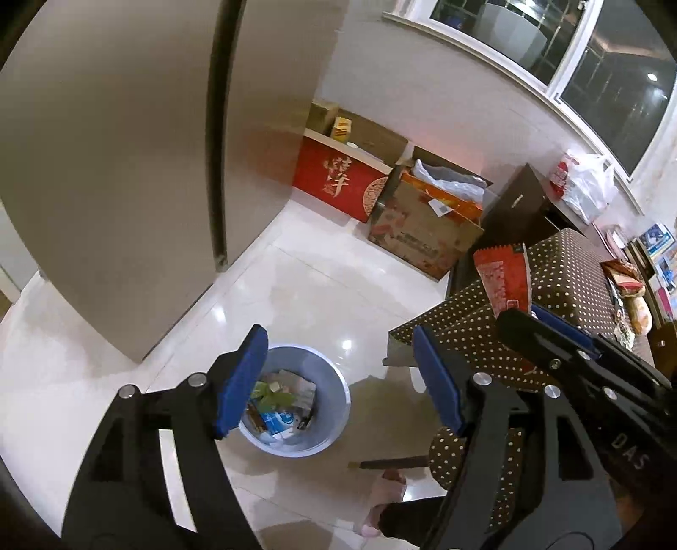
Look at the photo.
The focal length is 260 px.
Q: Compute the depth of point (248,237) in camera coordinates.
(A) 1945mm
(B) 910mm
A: B
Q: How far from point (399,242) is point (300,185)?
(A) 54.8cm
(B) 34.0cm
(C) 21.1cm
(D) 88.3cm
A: A
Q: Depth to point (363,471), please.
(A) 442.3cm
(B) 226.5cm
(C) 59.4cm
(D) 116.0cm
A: C
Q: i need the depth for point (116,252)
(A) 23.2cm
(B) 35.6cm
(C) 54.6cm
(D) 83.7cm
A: B
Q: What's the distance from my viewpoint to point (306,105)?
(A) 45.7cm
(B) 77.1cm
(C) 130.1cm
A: B
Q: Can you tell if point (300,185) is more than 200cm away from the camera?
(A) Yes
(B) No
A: B
